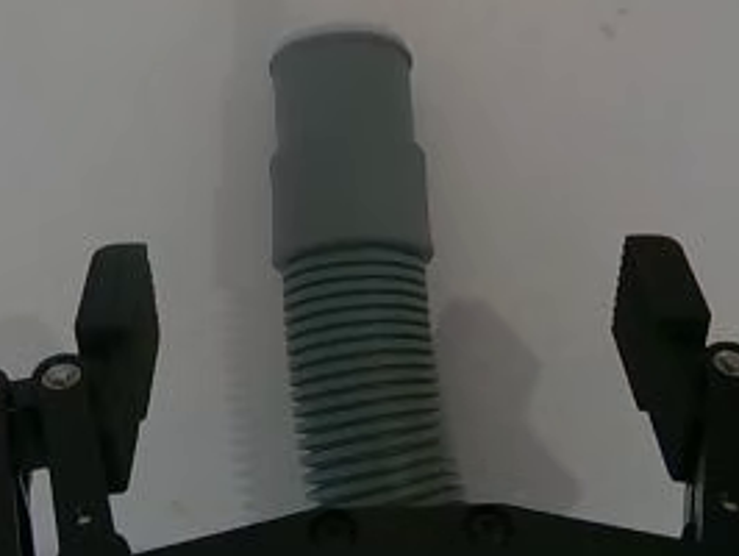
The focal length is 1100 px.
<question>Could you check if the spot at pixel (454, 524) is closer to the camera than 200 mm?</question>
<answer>Yes</answer>
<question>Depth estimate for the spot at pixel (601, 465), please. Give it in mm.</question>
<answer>193 mm</answer>
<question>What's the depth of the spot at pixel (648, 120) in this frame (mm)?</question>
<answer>211 mm</answer>
